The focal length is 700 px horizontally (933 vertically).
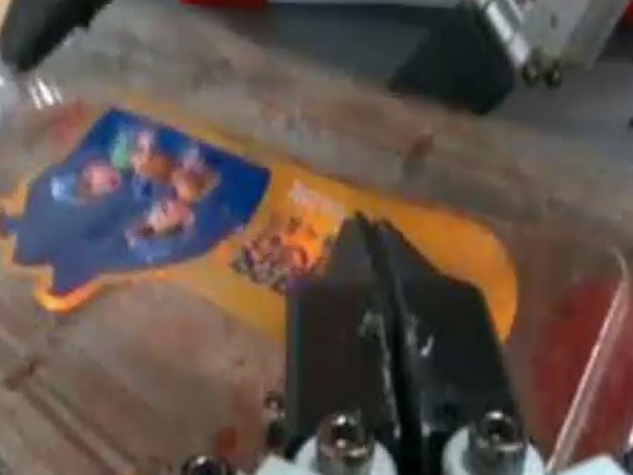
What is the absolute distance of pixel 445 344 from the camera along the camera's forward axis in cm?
11.0

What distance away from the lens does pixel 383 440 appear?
3.78 inches

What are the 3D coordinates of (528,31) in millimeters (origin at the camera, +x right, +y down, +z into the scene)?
(46, -34, 153)

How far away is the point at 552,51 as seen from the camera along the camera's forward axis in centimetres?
15.2

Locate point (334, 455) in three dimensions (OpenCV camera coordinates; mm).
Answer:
(2, 21, 89)

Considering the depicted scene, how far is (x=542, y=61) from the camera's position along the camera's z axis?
6.09 inches

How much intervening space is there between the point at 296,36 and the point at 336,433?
245 mm

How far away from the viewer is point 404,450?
10.1 centimetres

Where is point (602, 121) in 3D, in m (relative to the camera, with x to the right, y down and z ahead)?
(0.093, -0.028, 0.227)

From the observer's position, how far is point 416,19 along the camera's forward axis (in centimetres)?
30.7

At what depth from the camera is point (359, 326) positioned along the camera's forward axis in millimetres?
113

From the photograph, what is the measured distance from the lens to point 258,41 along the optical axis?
0.33m

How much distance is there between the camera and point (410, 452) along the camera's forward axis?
100 millimetres
